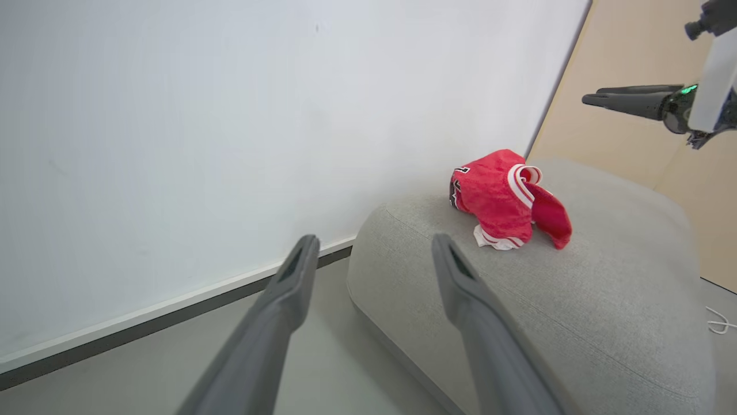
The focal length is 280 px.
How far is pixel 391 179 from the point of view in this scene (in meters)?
0.886

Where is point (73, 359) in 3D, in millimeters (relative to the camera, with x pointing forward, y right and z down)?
(488, -553, 262)

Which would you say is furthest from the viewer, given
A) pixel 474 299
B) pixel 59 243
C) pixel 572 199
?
pixel 572 199

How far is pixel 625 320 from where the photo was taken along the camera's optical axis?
34.0cm

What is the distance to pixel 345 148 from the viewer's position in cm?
70.4

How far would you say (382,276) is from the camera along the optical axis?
1.728ft

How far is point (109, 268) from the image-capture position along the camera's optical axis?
0.470m

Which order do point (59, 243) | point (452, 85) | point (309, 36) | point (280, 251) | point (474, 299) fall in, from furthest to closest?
1. point (452, 85)
2. point (280, 251)
3. point (309, 36)
4. point (59, 243)
5. point (474, 299)

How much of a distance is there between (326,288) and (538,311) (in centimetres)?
54.3

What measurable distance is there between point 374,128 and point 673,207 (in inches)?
32.43

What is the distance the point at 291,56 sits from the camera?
512 mm

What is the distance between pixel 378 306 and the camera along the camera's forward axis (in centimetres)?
54.9

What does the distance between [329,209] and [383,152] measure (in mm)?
224

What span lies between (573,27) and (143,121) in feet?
5.585

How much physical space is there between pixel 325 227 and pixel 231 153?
334mm

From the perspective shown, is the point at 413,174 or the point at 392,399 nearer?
the point at 392,399

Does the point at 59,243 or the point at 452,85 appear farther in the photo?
the point at 452,85

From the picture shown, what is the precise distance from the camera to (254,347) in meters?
0.064

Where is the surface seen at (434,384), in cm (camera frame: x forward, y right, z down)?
(49.4, 11.7, 29.4)

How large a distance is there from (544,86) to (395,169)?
3.350 ft

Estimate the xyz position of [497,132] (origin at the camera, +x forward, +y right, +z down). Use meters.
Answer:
(1.222, 0.565, -0.384)

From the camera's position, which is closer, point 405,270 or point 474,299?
point 474,299

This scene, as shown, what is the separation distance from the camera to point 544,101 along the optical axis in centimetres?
141.5
